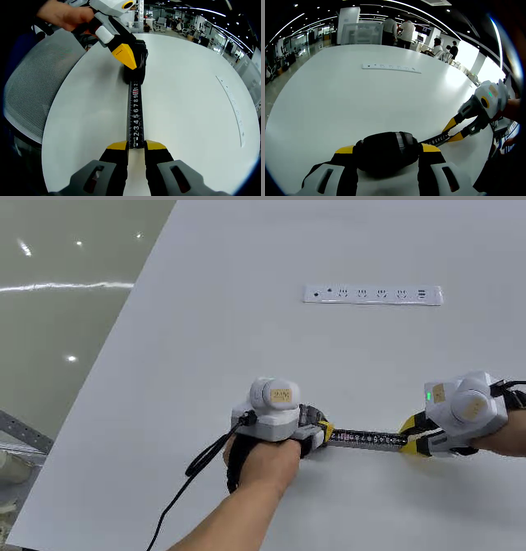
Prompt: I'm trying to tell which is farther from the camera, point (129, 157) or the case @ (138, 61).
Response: case @ (138, 61)

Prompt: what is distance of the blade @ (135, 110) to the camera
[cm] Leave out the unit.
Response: 14.0

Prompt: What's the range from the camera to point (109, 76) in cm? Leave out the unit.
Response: 21.0

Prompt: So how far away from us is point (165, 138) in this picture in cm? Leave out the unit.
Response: 12.6

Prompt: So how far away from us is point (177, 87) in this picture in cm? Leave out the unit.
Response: 18.4

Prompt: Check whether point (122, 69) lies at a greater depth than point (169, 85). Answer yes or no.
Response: yes

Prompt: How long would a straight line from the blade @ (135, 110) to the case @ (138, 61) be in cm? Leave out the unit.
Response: 9.2

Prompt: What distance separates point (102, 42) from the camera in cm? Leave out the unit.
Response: 12.1

